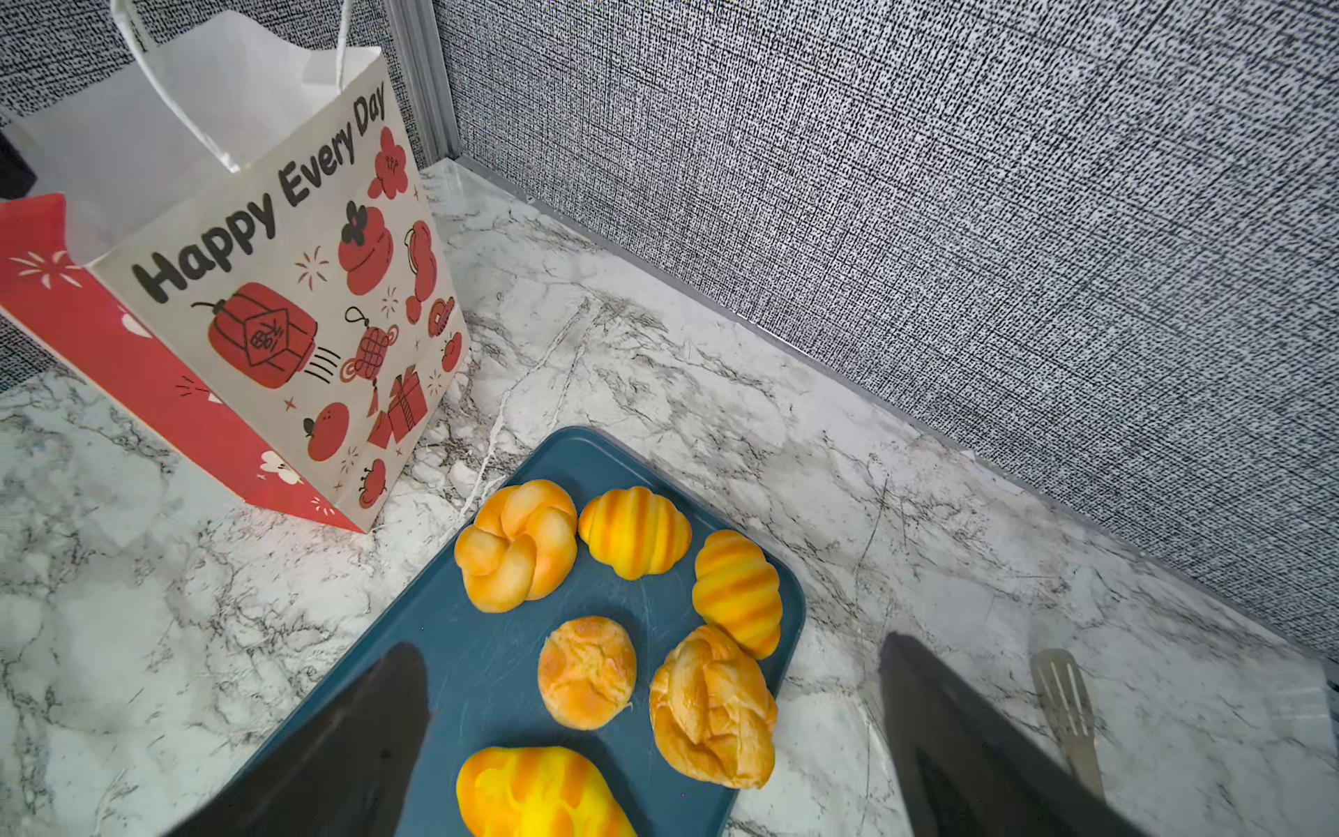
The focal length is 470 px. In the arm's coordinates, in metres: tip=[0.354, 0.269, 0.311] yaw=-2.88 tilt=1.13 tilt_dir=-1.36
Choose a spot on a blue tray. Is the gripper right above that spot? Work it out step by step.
Blue tray: pixel (481, 652)
Spot straight below the gripper: (605, 761)
Offset right in the image ≈ -0.097 m
Offset up in the image ≈ 0.060 m
Image right, in the arm's axes = (cos(yaw), sin(yaw)) = (cos(-2.88), sin(-2.88)) = (-0.966, -0.259)
Image up, in the arm's axes = (-sin(yaw), cos(yaw)) = (0.259, -0.966)
Move = offset right · image right + offset up · image up = -0.097 · (-0.966, -0.259) + 0.060 · (0.259, -0.966) = (0.109, -0.033) m
New position = tip + move = (0.354, 0.269) + (0.109, -0.033) = (0.463, 0.236) m
Length of the move = √(0.109² + (-0.033)²) = 0.114 m
Lined up (within 0.02 m)? 0.114 ≥ 0.02, so no
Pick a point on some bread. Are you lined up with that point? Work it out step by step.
Bread: pixel (713, 707)
Spot straight below the gripper: (605, 761)
Offset right in the image ≈ 0.068 m
Offset up in the image ≈ 0.027 m
Image right, in the arm's axes = (cos(yaw), sin(yaw)) = (cos(-2.88), sin(-2.88)) = (-0.966, -0.259)
Image up, in the arm's axes = (-sin(yaw), cos(yaw)) = (0.259, -0.966)
Move = offset right · image right + offset up · image up = 0.068 · (-0.966, -0.259) + 0.027 · (0.259, -0.966) = (-0.059, -0.044) m
New position = tip + move = (0.354, 0.269) + (-0.059, -0.044) = (0.295, 0.225) m
Length of the move = √((-0.059)² + (-0.044)²) = 0.074 m
Lined up (within 0.02 m)? 0.074 ≥ 0.02, so no
